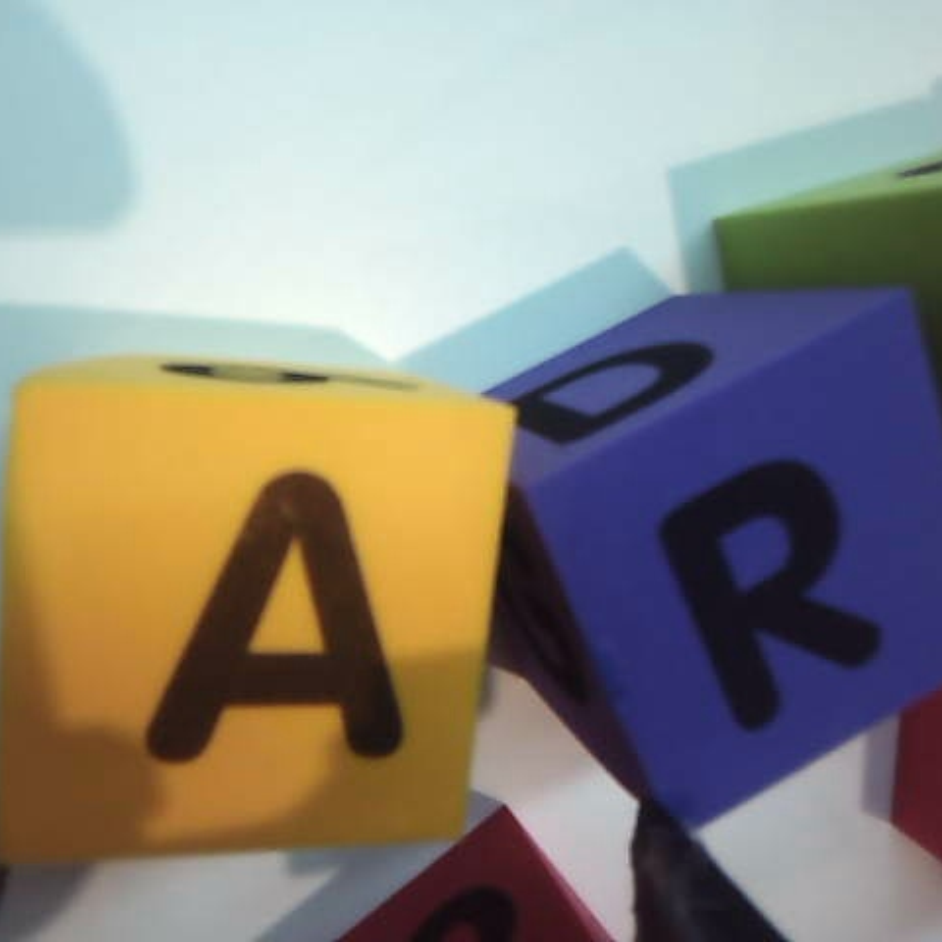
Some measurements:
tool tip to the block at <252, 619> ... 2.4cm.
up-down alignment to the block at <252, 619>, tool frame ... Up: 2.2cm.
